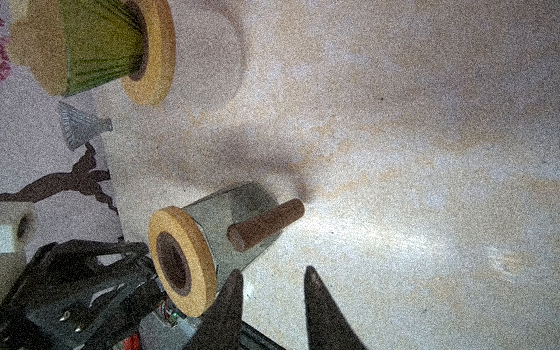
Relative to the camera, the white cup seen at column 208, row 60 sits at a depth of 0.191 m.
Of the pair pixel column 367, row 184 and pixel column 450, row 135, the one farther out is pixel column 367, row 184.
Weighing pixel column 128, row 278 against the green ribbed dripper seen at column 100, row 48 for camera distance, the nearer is the green ribbed dripper seen at column 100, row 48.
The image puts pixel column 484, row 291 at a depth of 0.141 m.
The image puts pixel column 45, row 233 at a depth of 0.547 m.
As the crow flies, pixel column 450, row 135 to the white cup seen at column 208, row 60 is 0.208 m.
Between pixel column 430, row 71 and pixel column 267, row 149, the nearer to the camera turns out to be pixel column 430, row 71.
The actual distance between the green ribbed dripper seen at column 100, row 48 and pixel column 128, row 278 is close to 0.203 m.
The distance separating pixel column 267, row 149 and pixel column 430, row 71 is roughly 0.157 m.
